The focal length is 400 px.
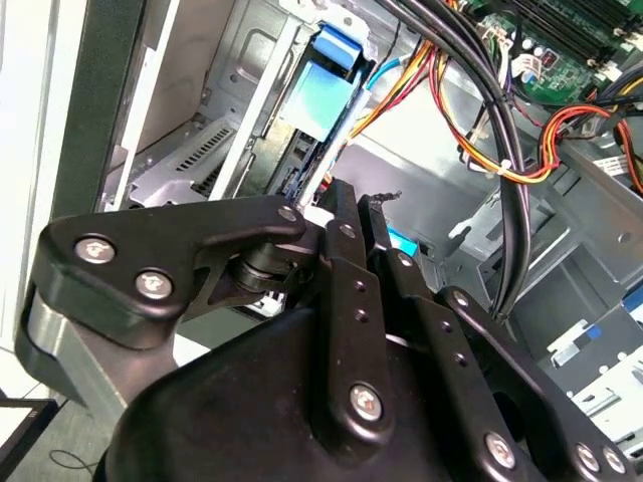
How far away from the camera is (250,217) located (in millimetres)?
103

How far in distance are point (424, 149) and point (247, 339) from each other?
0.284 meters

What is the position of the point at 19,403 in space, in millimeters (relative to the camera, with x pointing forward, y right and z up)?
(623, -476, -261)

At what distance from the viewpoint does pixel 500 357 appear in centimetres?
10.2

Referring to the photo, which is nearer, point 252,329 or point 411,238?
point 252,329

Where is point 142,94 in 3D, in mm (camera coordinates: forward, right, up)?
(157, -71, 57)

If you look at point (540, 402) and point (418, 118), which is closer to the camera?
point (540, 402)

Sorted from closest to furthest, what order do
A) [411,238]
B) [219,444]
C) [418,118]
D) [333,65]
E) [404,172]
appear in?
[219,444], [333,65], [418,118], [404,172], [411,238]

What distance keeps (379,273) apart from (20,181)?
416 mm

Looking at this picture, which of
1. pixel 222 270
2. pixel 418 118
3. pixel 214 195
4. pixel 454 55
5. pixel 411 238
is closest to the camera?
pixel 222 270

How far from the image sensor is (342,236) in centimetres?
12.1

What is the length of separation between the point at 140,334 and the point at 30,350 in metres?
0.027

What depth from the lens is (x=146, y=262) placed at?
0.242ft

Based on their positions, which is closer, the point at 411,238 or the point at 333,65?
the point at 333,65

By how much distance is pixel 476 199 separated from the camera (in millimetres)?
340

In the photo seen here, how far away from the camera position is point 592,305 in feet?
0.812

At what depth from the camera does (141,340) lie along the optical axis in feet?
0.224

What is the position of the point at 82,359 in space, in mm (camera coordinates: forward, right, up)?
(68, -41, -21)

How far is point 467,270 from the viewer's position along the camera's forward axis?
1.045 feet

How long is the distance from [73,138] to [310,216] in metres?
0.110

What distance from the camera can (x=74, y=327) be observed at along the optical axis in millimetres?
68

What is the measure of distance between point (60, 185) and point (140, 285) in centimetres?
13.9

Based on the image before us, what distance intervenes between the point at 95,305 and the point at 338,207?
90 millimetres
